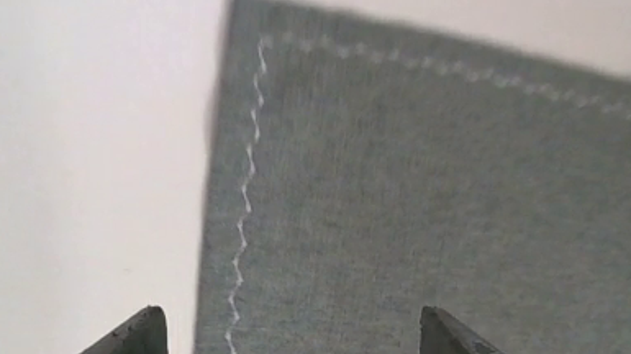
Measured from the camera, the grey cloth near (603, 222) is 45 cm away.
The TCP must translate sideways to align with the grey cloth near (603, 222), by 22 cm to the right.
